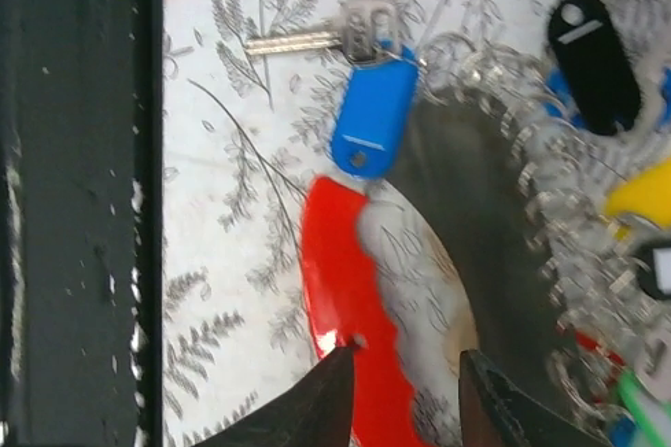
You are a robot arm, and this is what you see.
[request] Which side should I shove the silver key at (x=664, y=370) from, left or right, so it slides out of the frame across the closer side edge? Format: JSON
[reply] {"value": "left"}
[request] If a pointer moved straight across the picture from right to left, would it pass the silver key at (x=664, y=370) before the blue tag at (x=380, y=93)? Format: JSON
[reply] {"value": "yes"}
